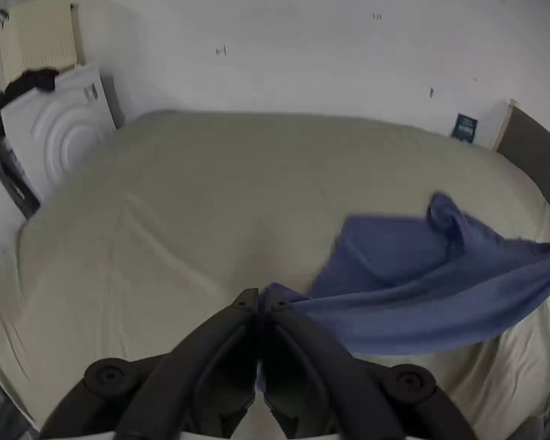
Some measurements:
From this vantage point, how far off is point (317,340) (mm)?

68

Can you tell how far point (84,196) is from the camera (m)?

0.409

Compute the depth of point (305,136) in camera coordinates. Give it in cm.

62.3

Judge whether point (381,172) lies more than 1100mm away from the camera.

No

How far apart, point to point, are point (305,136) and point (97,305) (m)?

0.663

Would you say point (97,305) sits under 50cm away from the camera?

Yes

